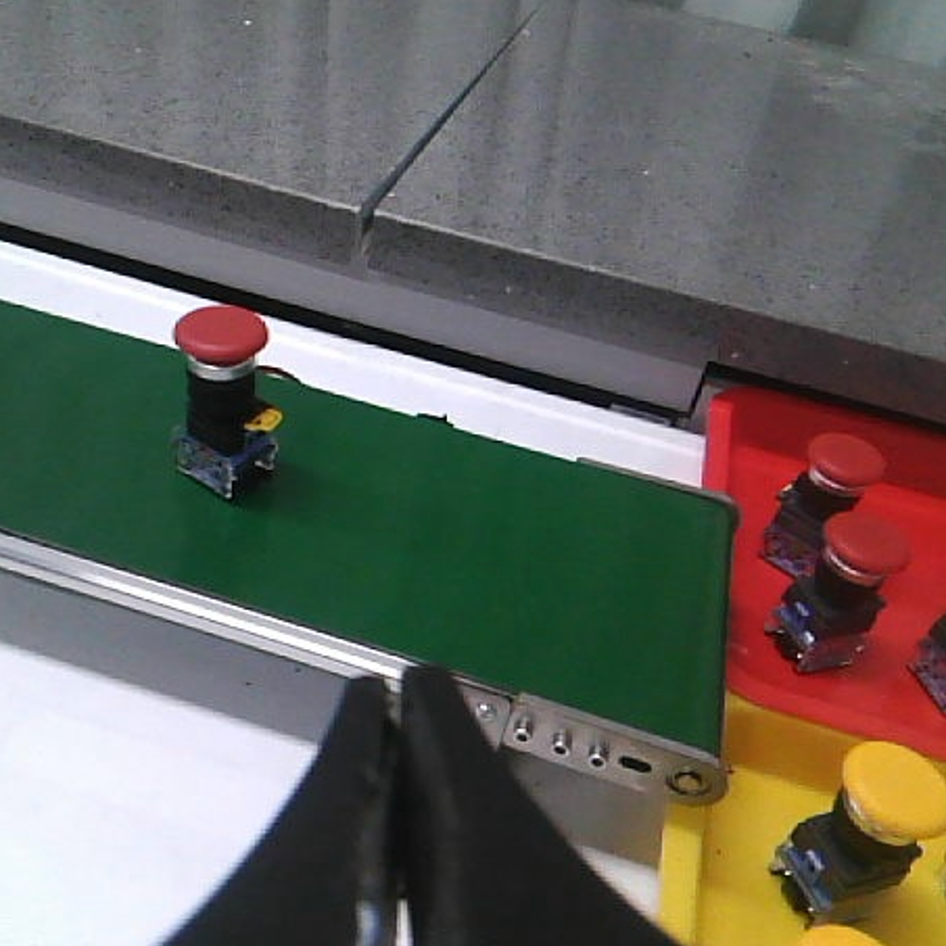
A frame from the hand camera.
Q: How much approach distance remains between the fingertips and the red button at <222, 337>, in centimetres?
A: About 30.7 cm, forward only.
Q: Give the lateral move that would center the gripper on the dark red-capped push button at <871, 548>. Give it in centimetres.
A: It comes to 20.8 cm right.
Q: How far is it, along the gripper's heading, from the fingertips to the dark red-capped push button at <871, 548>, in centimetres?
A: It's 32.1 cm.
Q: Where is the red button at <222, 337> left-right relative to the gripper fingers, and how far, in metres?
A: Best guess: 0.073 m left.
